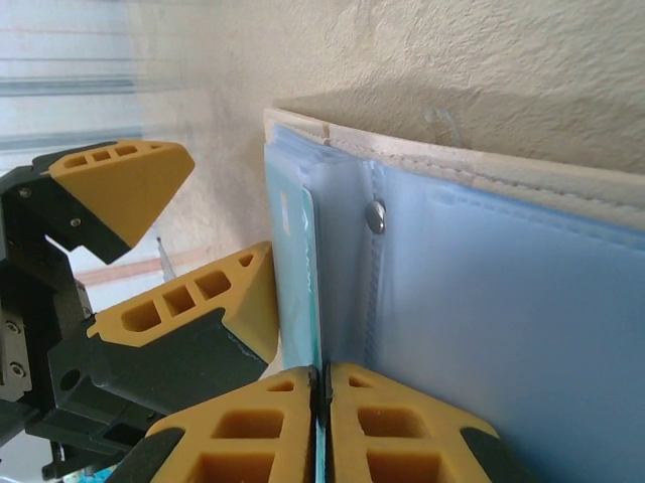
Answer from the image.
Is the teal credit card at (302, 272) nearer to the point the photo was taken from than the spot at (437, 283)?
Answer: no
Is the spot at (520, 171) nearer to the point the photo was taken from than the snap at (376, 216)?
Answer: yes
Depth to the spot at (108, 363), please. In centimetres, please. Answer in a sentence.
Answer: Seen from the camera, the spot at (108, 363) lies at a depth of 10.6 cm.
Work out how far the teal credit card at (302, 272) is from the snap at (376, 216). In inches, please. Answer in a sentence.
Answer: The real-world distance between the teal credit card at (302, 272) and the snap at (376, 216) is approximately 0.9 in.
